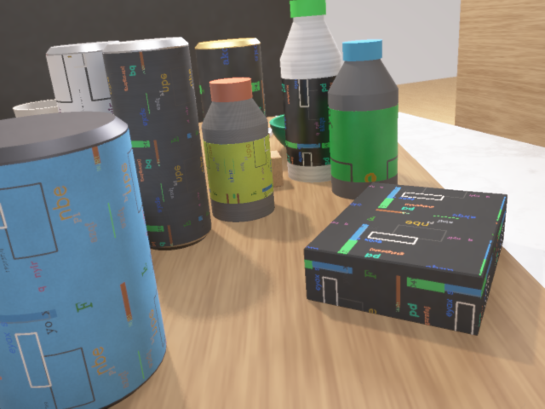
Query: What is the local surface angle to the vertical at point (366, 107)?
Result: approx. 1°
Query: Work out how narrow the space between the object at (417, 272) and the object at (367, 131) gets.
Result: approx. 0.047 meters
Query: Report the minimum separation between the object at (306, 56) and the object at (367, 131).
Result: approx. 0.011 meters
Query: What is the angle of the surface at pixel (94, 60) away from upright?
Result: approx. 0°
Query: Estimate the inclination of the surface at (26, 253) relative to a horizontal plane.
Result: approx. 90°
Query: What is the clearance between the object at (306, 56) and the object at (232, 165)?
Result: approx. 0.053 meters
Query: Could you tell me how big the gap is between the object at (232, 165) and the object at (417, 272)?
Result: approx. 0.079 meters
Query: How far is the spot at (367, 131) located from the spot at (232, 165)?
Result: approx. 0.105 meters
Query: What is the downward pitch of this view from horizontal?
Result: approx. 20°
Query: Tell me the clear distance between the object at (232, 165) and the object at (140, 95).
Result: approx. 0.012 meters
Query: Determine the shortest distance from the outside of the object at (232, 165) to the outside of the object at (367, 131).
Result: approx. 0.052 meters
